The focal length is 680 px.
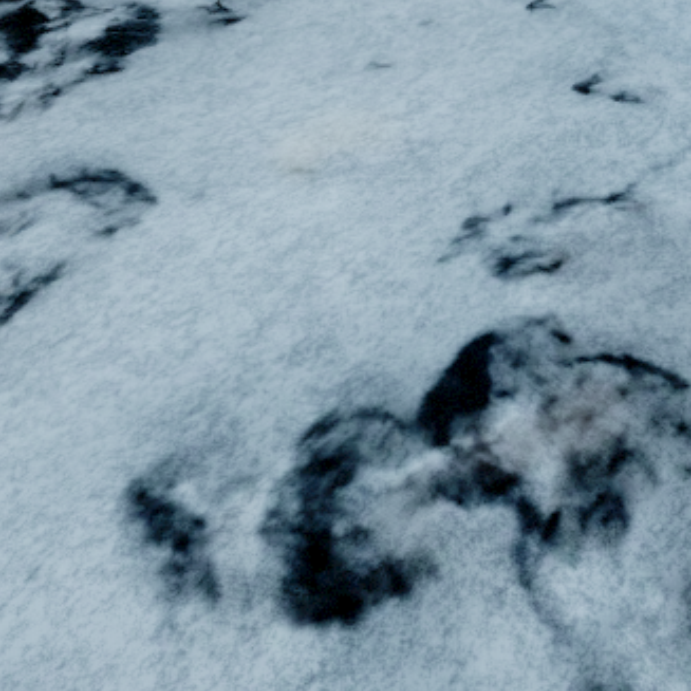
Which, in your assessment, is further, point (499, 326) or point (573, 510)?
point (499, 326)

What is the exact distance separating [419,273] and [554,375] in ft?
2.22

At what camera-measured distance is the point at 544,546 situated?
161cm

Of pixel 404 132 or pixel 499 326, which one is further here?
pixel 404 132

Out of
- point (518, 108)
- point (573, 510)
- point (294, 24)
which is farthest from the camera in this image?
point (294, 24)

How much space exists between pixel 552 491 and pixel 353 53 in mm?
3215

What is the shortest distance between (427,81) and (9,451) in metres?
2.67

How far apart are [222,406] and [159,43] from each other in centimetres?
321

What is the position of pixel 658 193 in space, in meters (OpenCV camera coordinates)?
(1.20, -0.58, 2.41)

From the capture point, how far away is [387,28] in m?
4.20

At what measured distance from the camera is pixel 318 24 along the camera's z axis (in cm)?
442

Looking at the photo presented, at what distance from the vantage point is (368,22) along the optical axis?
170 inches

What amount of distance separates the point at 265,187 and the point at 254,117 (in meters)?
0.77

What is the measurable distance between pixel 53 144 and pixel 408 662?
3.13 meters

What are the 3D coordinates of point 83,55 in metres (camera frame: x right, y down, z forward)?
(-1.63, -1.84, 4.30)

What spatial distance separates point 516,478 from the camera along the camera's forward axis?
1.72 meters

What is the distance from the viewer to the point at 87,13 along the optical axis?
4.71m

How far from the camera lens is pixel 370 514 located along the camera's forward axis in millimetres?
1748

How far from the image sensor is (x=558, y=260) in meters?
2.24

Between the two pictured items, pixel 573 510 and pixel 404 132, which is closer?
pixel 573 510

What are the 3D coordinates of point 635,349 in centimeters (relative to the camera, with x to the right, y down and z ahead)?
(86, 1, 193)

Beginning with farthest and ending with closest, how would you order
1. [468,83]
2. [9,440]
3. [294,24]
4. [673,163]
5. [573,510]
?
[294,24] → [468,83] → [673,163] → [9,440] → [573,510]

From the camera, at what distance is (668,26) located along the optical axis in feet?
10.9
